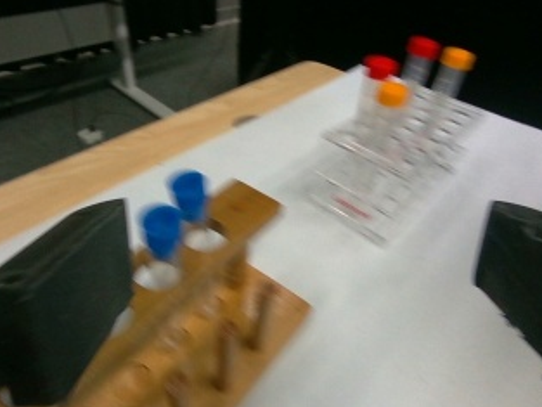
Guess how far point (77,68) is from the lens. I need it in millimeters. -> About 1932 millimeters.
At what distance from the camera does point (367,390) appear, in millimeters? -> About 224 millimeters.
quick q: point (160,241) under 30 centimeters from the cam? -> Yep.
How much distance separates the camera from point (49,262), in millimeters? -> About 62 millimeters.
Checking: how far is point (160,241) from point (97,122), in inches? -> About 64.2 inches.
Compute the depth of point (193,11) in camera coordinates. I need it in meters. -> About 2.366 meters.
